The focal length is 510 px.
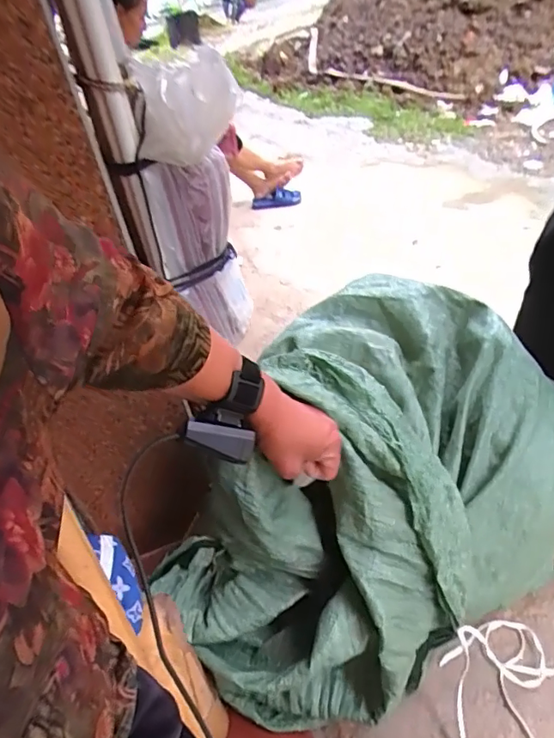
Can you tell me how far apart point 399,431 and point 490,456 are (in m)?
0.155

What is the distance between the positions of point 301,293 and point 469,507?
1.235 m

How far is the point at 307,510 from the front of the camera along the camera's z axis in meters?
0.604

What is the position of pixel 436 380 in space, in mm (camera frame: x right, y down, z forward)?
(229, 17, 742)

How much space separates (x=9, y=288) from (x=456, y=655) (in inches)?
31.39

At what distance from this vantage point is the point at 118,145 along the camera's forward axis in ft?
2.200

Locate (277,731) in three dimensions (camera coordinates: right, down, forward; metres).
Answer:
(0.001, 0.487, 0.665)

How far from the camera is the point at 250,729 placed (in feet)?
2.188

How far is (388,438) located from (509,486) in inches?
7.64

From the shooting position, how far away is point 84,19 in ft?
2.012

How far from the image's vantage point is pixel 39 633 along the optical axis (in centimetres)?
19.8

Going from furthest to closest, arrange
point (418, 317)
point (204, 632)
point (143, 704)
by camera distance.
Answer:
point (418, 317) → point (204, 632) → point (143, 704)

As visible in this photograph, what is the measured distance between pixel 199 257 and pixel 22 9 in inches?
14.43

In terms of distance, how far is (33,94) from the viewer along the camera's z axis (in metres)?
0.532

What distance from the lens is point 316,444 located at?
0.504m

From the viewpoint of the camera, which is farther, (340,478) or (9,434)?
(340,478)

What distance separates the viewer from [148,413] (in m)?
0.782

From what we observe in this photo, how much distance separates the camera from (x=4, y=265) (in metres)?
0.214

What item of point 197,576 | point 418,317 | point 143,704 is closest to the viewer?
point 143,704

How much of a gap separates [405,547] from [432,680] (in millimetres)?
292

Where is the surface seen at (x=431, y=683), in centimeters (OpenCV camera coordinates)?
(22.1, 45.0, 71.9)

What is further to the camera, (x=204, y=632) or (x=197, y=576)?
(x=197, y=576)

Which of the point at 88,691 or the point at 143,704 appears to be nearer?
the point at 88,691
